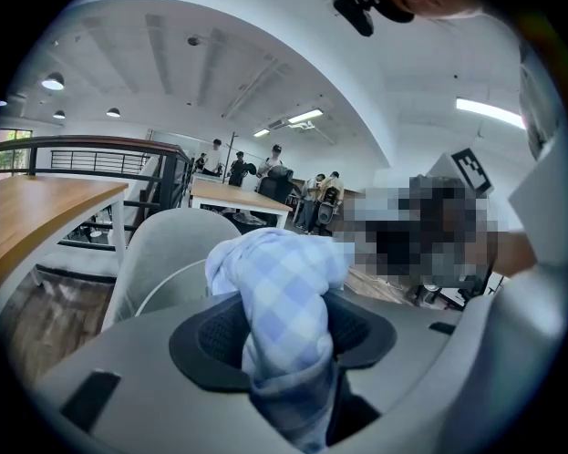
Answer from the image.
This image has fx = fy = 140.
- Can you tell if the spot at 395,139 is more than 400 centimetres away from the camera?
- no
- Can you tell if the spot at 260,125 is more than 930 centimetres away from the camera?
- no
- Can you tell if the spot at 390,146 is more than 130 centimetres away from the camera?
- yes
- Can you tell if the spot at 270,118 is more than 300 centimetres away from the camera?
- yes
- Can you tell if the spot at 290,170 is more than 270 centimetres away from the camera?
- no
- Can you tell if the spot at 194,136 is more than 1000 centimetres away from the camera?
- no
